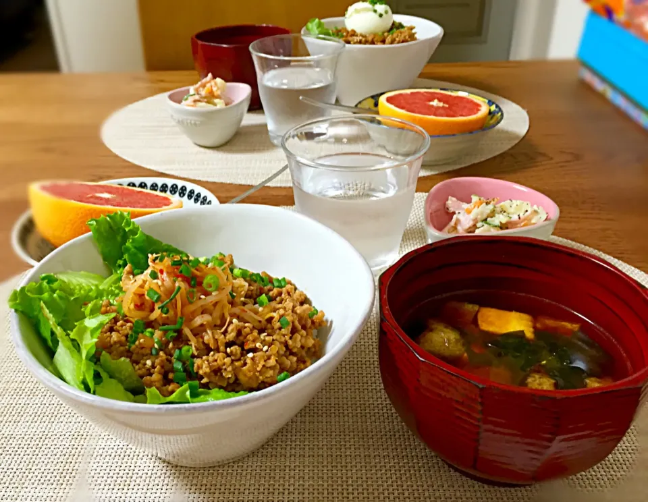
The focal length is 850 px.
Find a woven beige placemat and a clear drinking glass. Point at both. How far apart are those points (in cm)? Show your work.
Woven beige placemat: at (253, 142), depth ≈ 72.8 cm
Clear drinking glass: at (358, 178), depth ≈ 52.6 cm
Offset in the image plane ≈ 9.5 cm
Depth offset = 72.8 − 52.6 = 20.2 cm
Straight-line distance = √(offset in the image plane² + depth offset²) = √(9.5² + 20.2²) = 22.3 cm
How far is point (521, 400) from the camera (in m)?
0.36
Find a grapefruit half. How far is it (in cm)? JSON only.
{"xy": [88, 204], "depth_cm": 50.7}
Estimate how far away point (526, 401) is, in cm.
35.8
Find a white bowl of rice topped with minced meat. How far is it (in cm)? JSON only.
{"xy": [193, 326], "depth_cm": 41.8}
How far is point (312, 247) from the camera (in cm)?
46.8
